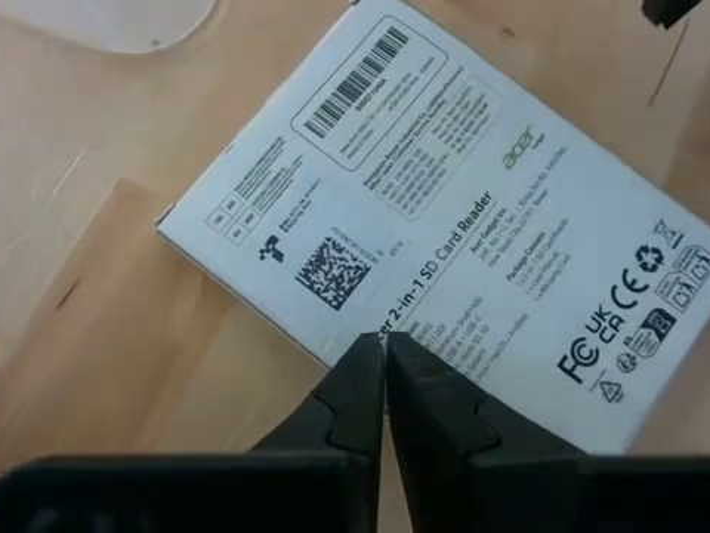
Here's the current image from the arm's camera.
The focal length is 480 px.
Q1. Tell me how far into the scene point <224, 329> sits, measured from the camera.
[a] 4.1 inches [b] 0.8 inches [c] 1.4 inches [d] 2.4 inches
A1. a

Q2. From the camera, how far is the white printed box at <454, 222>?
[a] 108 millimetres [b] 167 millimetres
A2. a

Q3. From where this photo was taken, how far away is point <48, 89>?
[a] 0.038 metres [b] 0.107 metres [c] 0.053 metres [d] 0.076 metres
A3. b

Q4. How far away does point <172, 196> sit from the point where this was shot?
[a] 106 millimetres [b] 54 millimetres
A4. a

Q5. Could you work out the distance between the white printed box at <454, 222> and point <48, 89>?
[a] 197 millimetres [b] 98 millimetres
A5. b

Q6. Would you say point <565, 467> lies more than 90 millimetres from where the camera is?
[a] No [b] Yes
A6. a

